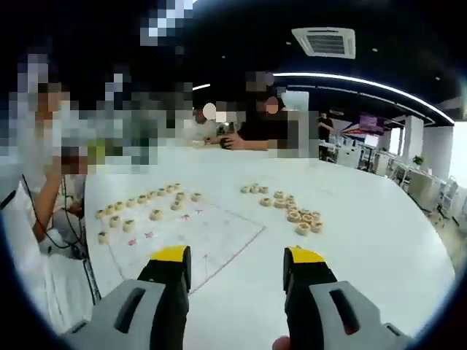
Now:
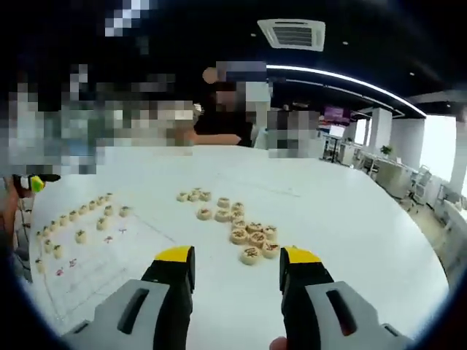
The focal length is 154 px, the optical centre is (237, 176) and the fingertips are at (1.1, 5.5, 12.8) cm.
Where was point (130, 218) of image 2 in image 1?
[204, 202]
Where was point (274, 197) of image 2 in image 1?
[317, 194]
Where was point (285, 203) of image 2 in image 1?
[325, 198]
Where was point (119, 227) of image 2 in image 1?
[195, 208]
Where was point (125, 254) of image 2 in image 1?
[205, 228]
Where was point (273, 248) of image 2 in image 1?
[318, 225]
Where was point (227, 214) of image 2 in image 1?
[283, 202]
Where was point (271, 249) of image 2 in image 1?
[317, 226]
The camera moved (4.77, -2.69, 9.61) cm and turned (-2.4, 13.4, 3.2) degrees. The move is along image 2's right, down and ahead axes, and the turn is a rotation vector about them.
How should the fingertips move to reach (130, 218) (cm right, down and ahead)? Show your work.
In image 1: (204, 202)
Lens distortion: too large to triangulate
Depth ≈ 24.0 cm
Right of the camera ≈ -20.7 cm
Down from the camera ≈ 8.2 cm
Offset = (right, down, depth) - fingertips = (-20.7, 8.2, 24.0) - (1.1, 5.5, 12.8) = (-21.8, 2.7, 11.2) cm
Is that point where the fingertips would close? no
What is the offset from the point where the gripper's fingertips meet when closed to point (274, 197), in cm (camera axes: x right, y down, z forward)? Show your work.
In image 1: (317, 194)
Lens distortion: too large to triangulate
Depth ≈ 38.3 cm
Right of the camera ≈ 9.6 cm
Down from the camera ≈ 5.4 cm
Offset = (right, down, depth) - fingertips = (9.6, 5.4, 38.3) - (1.1, 5.5, 12.8) = (8.5, -0.1, 25.5) cm
Is that point where the fingertips would close? no
